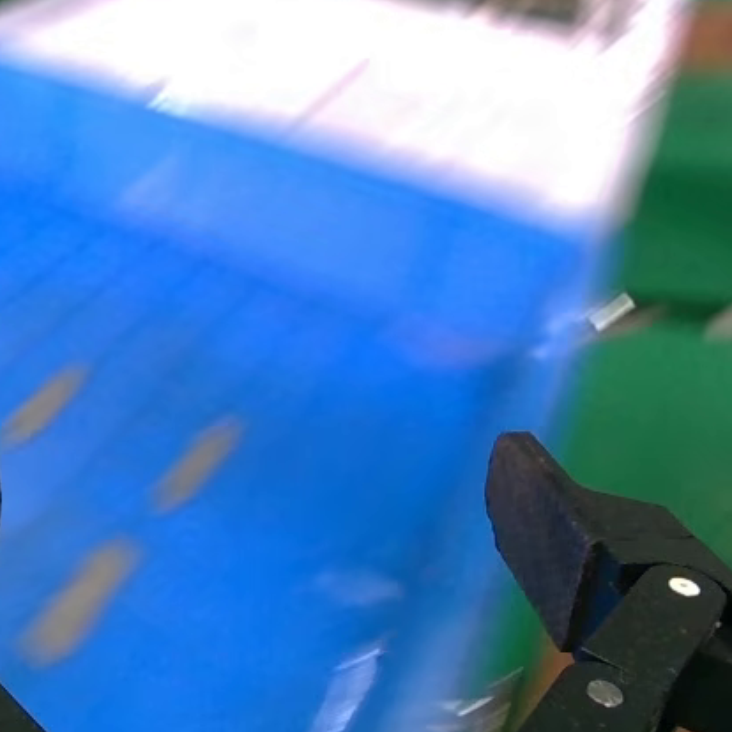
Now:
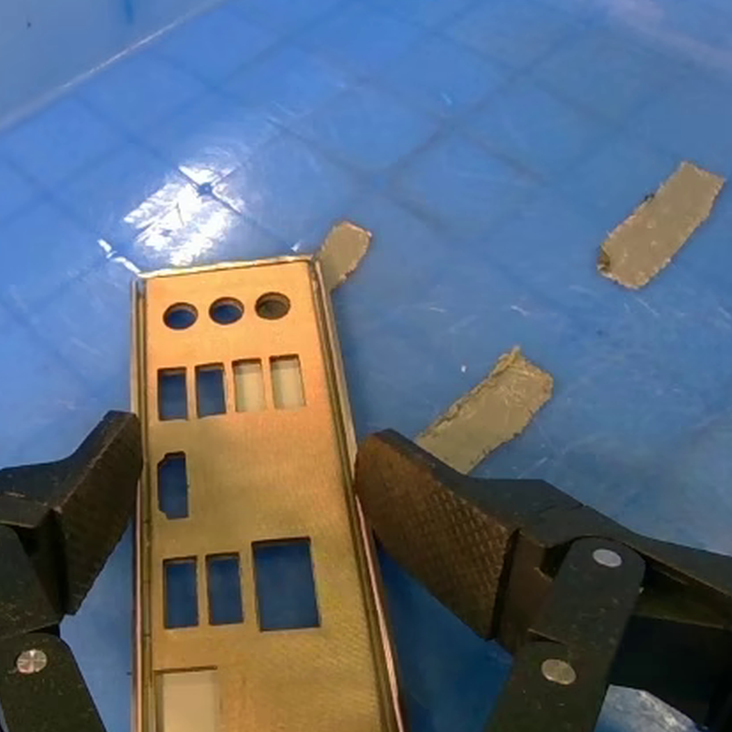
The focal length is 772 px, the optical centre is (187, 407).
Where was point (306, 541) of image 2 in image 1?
out of view
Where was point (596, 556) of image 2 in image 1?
on the gripper
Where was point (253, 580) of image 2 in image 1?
out of view
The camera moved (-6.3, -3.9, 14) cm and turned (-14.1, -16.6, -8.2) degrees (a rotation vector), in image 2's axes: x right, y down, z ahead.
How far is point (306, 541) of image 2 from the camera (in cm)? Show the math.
Same point in image 1: out of view, so can't triangulate
Depth ~ 15.9 cm
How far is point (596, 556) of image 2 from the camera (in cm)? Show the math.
Same point in image 1: it moves with the camera, so can't triangulate
Depth ~ 10.4 cm
